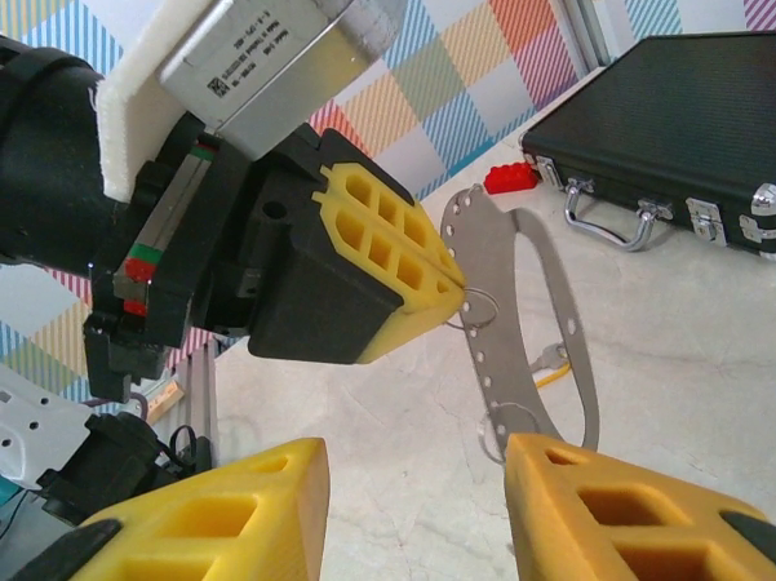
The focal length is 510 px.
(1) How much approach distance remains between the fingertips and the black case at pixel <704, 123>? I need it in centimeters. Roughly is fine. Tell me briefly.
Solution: Looks like 36 cm.
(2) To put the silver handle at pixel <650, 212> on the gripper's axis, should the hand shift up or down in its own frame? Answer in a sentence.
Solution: The gripper should go down.
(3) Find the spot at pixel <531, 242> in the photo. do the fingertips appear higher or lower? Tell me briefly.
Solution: In the photo, the fingertips appear lower than the spot at pixel <531, 242>.
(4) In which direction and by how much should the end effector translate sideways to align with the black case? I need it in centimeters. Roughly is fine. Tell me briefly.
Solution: Estimate: 24 cm right.
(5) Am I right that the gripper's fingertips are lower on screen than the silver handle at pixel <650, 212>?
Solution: Yes.
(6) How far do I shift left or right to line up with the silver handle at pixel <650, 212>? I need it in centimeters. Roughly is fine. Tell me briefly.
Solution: 20 cm right.
